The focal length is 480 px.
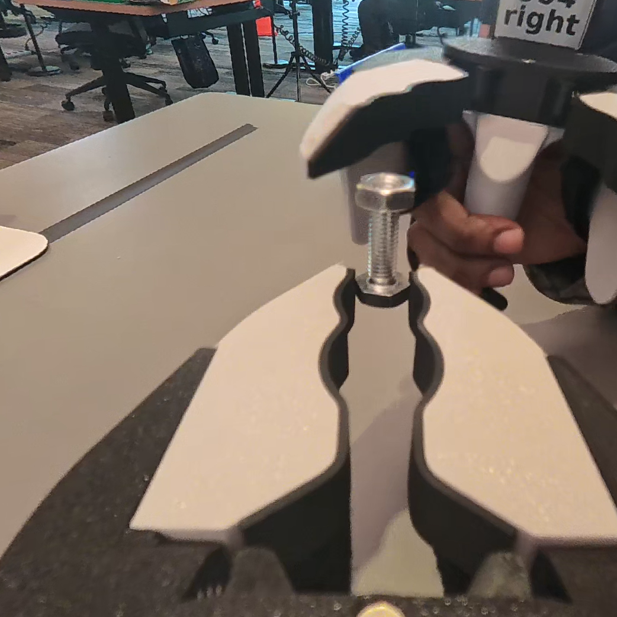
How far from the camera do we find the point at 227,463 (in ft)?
0.244

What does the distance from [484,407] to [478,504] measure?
0.019 m

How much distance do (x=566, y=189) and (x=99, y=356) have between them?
0.936 ft

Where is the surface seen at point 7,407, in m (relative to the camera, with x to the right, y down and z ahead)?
(-0.161, 0.055, 0.298)

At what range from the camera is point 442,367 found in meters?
0.088

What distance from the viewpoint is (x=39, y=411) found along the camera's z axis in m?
0.293

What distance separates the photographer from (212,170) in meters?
0.567

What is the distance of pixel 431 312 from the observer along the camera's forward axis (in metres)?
0.104

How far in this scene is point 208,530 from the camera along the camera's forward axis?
0.216 ft

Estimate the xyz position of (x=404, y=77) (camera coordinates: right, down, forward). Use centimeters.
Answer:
(3.3, -7.6, 15.3)

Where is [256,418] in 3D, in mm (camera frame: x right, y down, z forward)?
(-7, 18, 81)

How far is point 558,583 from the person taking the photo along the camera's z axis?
0.180 feet

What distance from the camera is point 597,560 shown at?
2.18 inches

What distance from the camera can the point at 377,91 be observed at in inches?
5.45
